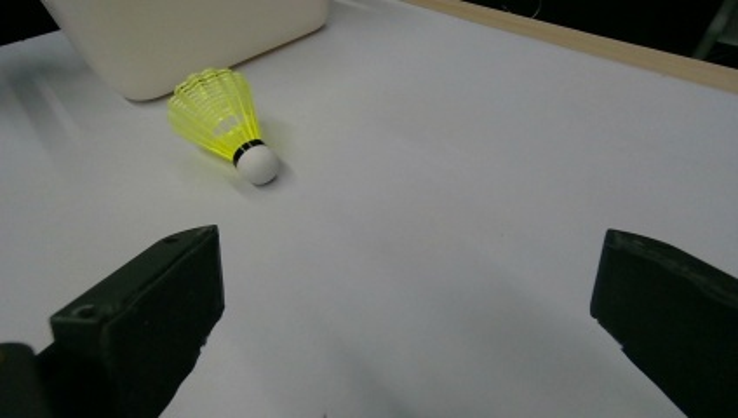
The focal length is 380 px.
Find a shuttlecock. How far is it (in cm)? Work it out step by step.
Location: (225, 122)
Edges: (212, 152), (250, 93)
Span in pixels = sqrt((250 - 212)^2 + (152 - 93)^2) = 70 px
True span: about 5.0 cm
Distance = focal length * true span / span in pixels = 380 * 5.0 / 70 = 27.1 cm
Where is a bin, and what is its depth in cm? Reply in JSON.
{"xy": [187, 40], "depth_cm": 33.9}
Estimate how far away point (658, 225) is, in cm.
21.0
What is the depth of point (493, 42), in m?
0.385
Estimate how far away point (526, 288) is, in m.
0.192
